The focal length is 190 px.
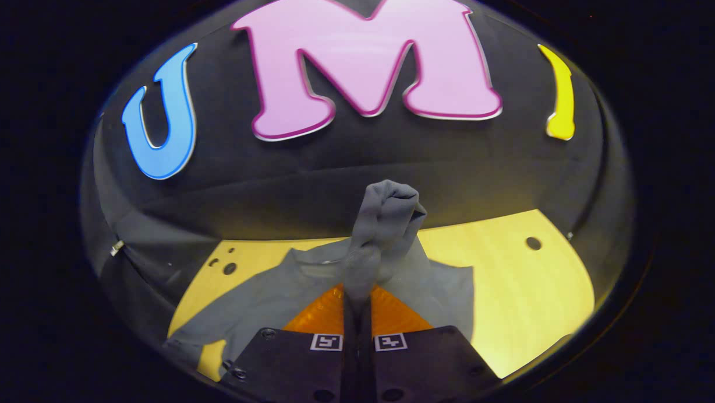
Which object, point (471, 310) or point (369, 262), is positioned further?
point (471, 310)

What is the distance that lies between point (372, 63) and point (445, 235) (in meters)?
0.432

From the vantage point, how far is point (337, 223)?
414 mm

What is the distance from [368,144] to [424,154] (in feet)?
0.299

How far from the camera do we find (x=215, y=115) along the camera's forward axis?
191 millimetres

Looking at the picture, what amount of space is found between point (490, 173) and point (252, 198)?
1.600 feet

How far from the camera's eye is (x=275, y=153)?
260 millimetres

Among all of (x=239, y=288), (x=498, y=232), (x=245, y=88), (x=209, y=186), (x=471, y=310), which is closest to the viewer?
(x=245, y=88)

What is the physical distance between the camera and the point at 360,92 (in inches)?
7.60

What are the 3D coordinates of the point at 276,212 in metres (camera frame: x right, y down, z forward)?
(-0.173, 0.027, 0.376)

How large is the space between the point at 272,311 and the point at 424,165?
0.430m

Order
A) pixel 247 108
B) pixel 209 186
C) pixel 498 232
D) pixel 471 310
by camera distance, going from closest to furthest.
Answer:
pixel 247 108, pixel 471 310, pixel 209 186, pixel 498 232

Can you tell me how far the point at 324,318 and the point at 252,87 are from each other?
285mm

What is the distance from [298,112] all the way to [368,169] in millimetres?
147

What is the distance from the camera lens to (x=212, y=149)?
23.5 centimetres

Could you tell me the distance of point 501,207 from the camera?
1.292ft

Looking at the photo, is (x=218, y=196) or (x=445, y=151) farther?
(x=218, y=196)

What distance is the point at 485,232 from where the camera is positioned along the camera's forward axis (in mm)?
397

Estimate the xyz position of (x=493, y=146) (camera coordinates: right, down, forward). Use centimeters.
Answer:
(24.6, -11.3, 25.9)

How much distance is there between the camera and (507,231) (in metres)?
0.375

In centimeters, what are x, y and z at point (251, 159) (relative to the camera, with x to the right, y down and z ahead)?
(-17.2, -7.8, 26.3)

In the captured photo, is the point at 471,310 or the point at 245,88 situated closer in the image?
the point at 245,88

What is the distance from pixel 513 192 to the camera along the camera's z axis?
1.154ft
